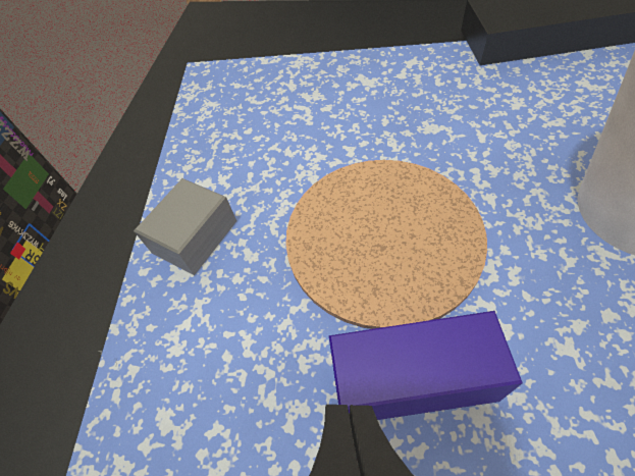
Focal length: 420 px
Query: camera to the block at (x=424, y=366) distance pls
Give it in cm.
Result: It's about 14.4 cm away.
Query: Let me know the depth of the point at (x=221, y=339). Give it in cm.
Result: 18.8 cm or so.
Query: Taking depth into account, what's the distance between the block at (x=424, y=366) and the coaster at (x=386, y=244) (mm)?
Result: Approximately 72 mm.
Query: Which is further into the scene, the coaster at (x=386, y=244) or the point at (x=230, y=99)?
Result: The more distant is the point at (x=230, y=99).
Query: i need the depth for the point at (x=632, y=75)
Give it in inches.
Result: Close to 5.9 in.
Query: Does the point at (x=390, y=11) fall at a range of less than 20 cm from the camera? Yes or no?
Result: No
